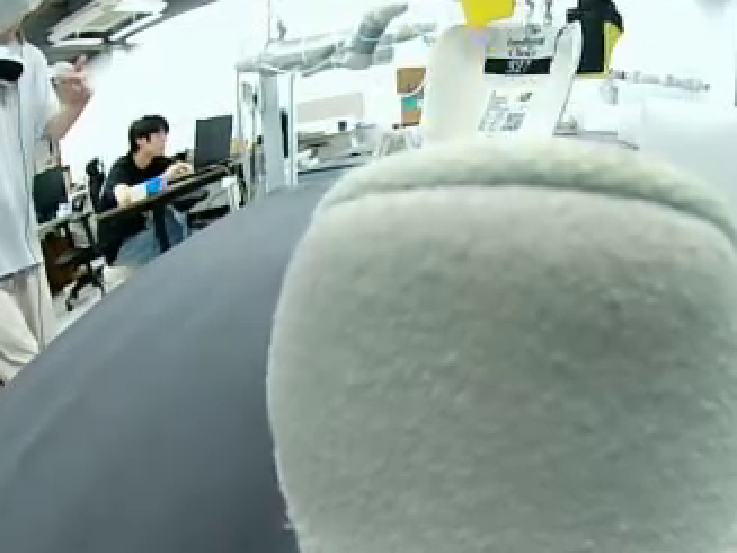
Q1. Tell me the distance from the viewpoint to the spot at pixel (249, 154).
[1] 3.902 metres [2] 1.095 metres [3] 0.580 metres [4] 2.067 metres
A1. [4] 2.067 metres

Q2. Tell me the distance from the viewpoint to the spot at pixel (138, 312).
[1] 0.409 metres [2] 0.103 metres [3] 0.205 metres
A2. [1] 0.409 metres

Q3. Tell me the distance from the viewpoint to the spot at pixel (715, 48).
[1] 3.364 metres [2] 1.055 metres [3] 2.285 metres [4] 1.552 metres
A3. [1] 3.364 metres

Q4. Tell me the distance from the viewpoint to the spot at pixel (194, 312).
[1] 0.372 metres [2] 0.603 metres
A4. [1] 0.372 metres

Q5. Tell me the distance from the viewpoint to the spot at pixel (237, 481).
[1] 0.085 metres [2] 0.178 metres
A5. [2] 0.178 metres

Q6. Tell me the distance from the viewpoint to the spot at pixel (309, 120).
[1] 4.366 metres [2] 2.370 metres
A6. [1] 4.366 metres

